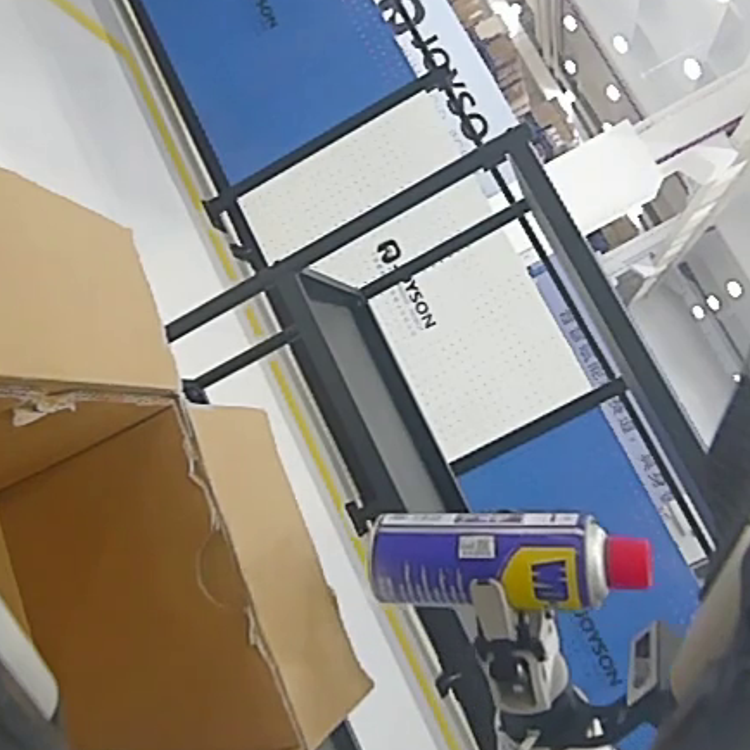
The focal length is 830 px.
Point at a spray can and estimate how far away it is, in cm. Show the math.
Position in the image: (425, 560)
Edge pixels: (370, 563), (650, 563)
Size in the image = 650 - 370 = 280 px
True size: about 19.4 cm
Depth = focal length * true size / size in the image = 830 * 19.4 / 280 = 57.5 cm
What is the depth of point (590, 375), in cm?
305.5
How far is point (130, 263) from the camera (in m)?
0.55
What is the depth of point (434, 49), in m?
3.33
